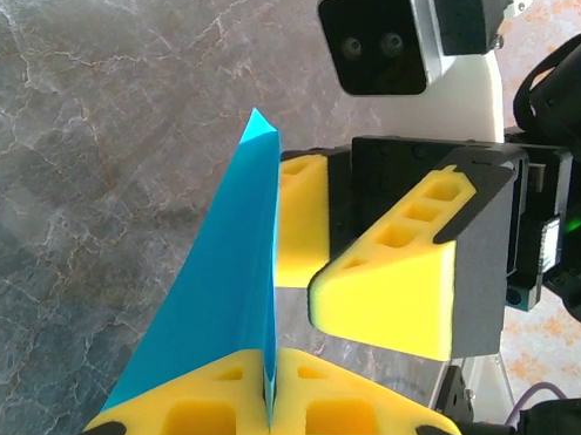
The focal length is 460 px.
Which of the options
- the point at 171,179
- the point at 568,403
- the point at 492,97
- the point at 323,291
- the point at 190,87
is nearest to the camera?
the point at 323,291

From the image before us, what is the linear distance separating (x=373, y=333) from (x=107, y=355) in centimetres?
11.1

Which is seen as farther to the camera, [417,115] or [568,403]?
[568,403]

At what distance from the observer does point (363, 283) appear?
0.122 m

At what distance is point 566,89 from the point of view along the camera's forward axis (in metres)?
0.199

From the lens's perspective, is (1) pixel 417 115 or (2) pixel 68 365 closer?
(2) pixel 68 365

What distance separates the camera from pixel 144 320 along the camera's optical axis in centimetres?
19.7

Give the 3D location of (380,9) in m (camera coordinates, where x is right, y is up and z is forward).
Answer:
(0.031, 0.072, 0.160)

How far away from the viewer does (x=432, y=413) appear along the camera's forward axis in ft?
0.225

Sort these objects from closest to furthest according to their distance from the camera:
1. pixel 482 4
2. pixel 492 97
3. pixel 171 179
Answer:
pixel 482 4 → pixel 492 97 → pixel 171 179

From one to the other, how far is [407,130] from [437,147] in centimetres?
2.4

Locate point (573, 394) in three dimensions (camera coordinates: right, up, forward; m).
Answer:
(0.414, -0.259, 0.705)

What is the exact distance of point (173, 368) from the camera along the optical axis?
0.374 feet

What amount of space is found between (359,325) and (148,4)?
19.6 cm

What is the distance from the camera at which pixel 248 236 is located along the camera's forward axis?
0.399 ft

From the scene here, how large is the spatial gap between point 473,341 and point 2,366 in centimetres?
14.8

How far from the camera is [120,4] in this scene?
0.213 metres

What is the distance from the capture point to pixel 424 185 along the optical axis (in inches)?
5.81

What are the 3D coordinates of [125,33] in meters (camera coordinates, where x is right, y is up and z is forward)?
(-0.079, 0.088, 0.213)

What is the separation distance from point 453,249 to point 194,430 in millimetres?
78

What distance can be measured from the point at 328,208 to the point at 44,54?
0.131 m

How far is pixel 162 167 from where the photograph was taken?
22.0cm

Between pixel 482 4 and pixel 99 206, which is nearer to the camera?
pixel 482 4
